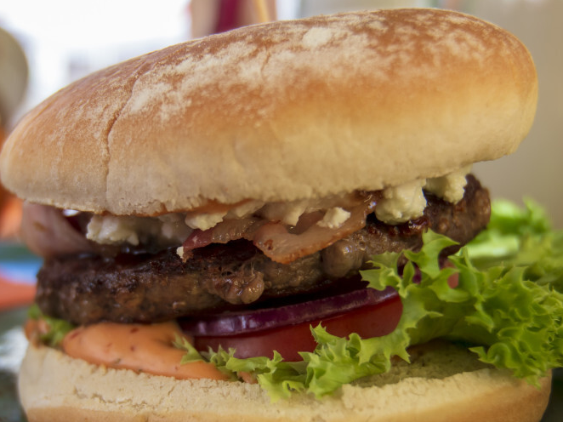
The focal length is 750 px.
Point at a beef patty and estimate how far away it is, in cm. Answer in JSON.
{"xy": [233, 270], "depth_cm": 17.0}
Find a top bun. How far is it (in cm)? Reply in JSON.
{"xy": [278, 114], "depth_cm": 14.5}
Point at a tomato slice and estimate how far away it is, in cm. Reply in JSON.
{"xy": [303, 333], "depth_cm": 16.8}
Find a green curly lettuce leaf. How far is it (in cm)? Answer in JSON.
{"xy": [506, 303], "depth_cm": 16.1}
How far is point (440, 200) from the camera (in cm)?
17.8
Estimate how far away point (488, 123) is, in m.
0.153
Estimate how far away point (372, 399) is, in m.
0.151
